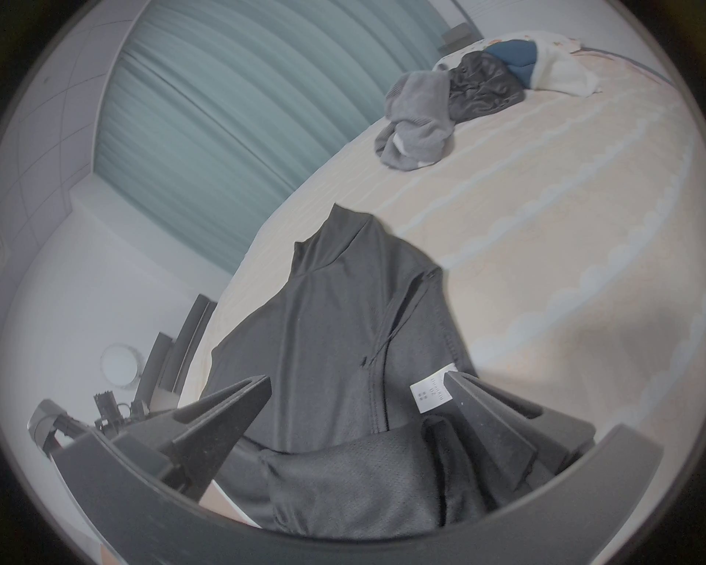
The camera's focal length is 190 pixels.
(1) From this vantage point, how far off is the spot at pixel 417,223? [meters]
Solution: Roughly 0.201 meters.
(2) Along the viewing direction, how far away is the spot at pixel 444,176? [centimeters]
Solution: It's 21.2 centimeters away.
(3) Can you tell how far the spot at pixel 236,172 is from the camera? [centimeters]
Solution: It's about 133.5 centimeters away.
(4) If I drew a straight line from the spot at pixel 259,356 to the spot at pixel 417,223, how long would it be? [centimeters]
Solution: Around 30.0 centimeters.
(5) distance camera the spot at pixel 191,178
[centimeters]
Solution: Somewhere near 131.1 centimeters.
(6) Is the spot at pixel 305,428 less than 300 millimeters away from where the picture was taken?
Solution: Yep.
